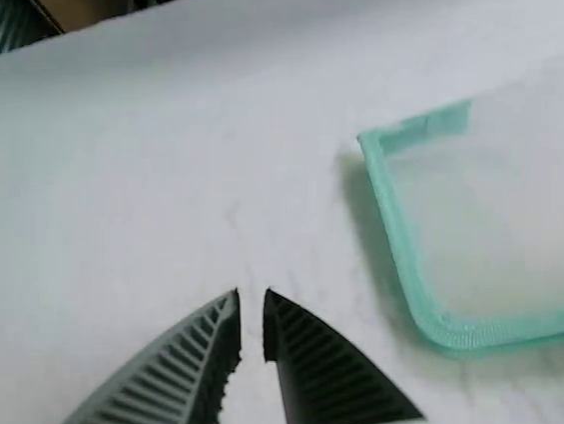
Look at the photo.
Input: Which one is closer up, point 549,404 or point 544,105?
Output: Point 549,404 is the nearer one.
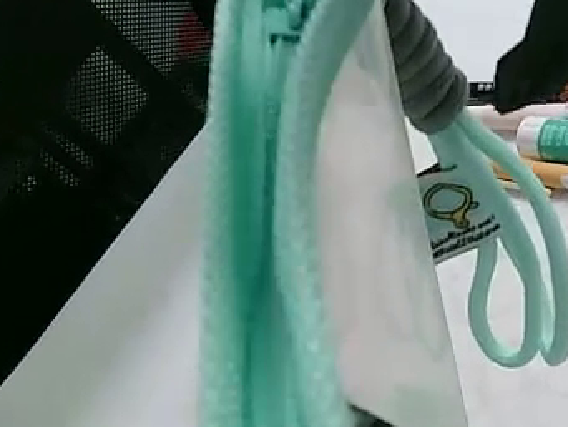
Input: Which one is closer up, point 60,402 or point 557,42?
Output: Point 557,42 is the nearer one.
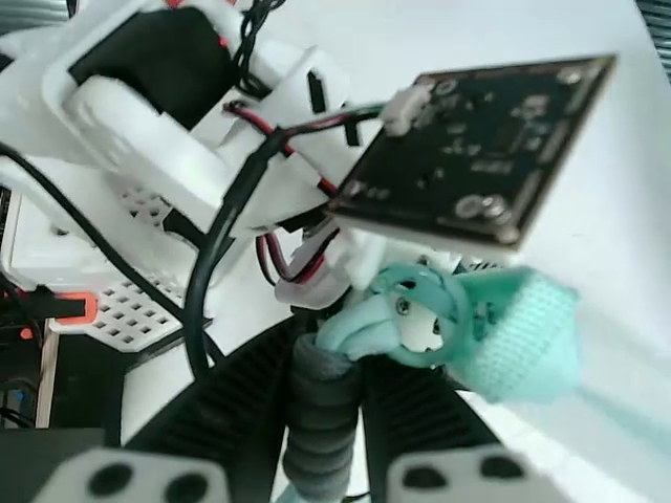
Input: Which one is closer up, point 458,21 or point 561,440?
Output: Point 561,440 is the nearer one.
